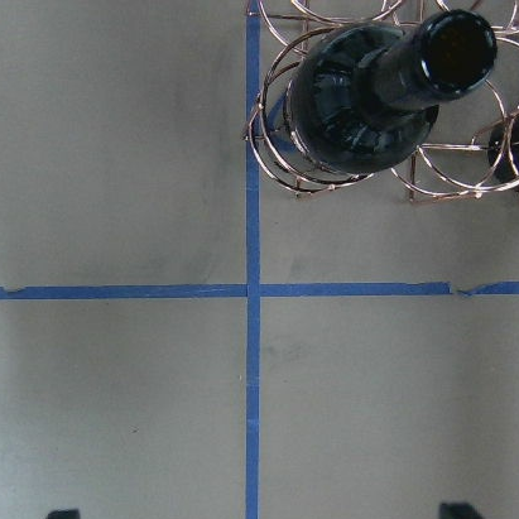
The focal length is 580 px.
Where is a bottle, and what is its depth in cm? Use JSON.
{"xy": [365, 91], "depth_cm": 24.1}
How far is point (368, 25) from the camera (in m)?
0.271
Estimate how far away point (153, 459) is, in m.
0.460
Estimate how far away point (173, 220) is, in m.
0.441
